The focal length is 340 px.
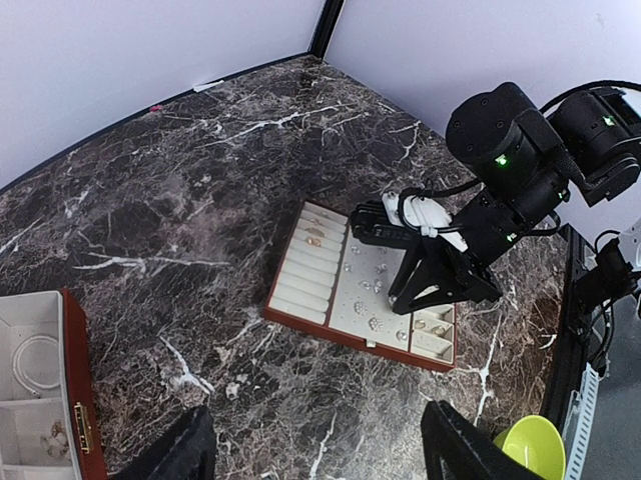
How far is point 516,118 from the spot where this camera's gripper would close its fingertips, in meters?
0.208

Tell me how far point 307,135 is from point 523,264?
41.2cm

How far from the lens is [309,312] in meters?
0.328

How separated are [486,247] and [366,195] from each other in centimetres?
23.4

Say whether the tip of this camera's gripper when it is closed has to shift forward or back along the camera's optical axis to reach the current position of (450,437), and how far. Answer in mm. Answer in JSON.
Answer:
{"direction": "back", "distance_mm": 22}

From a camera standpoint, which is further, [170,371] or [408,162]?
[408,162]

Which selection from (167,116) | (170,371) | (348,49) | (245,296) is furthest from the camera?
(348,49)

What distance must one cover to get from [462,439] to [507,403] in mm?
377

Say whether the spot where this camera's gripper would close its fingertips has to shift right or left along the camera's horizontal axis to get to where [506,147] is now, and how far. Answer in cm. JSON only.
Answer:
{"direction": "right", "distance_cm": 12.3}

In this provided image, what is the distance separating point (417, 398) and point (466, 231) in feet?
0.596

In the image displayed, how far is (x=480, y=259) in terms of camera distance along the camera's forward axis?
273 mm

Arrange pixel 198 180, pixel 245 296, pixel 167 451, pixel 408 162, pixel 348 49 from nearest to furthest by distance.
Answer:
pixel 167 451 < pixel 245 296 < pixel 198 180 < pixel 408 162 < pixel 348 49

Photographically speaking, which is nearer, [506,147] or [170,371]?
[506,147]

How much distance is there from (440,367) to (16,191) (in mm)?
550

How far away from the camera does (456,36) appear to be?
1.880ft

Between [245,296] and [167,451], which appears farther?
[245,296]

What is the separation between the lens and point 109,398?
24.4cm

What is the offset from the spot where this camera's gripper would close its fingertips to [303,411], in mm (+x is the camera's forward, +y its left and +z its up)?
(198, 10, -102)

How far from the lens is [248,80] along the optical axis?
1.888 feet

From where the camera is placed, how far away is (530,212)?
0.240m

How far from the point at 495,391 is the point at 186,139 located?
0.523 m

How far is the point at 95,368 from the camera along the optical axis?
254mm

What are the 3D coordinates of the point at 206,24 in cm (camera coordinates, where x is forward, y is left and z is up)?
(46.9, 17.3, 35.7)

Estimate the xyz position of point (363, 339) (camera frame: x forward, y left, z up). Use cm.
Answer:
(32.4, -5.0, -9.5)

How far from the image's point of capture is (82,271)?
0.984ft

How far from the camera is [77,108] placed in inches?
14.85

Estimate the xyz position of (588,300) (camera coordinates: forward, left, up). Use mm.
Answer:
(454, -477, -101)
